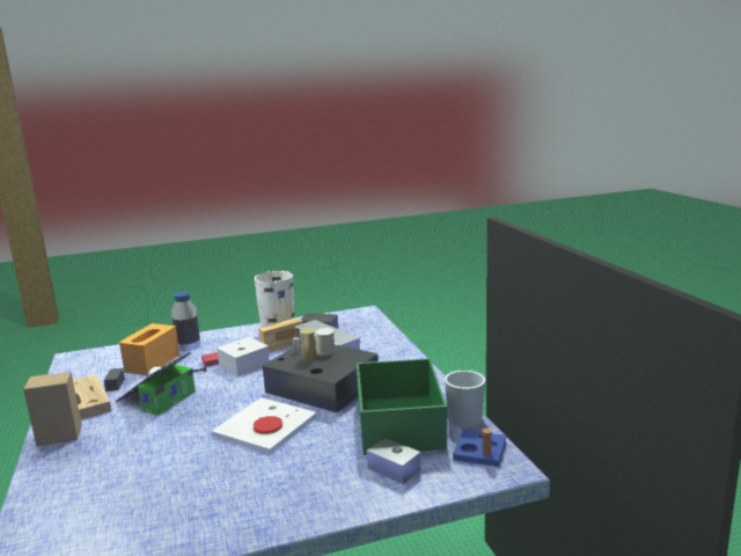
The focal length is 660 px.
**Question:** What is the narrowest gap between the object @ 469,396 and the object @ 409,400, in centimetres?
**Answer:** About 1.0 cm.

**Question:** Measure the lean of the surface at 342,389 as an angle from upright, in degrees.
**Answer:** About 0°.

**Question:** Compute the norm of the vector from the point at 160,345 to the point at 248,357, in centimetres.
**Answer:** About 18.1 cm.

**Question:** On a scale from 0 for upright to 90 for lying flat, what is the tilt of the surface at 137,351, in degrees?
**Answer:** About 1°.

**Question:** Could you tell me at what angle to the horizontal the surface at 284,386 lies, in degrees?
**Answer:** About 90°.

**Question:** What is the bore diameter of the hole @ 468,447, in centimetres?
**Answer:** About 2.4 cm.

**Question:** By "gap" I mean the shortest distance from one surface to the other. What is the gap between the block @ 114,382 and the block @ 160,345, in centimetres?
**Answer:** About 2.3 cm.

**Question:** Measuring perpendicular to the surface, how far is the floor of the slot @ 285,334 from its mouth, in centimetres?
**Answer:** About 1.1 cm.

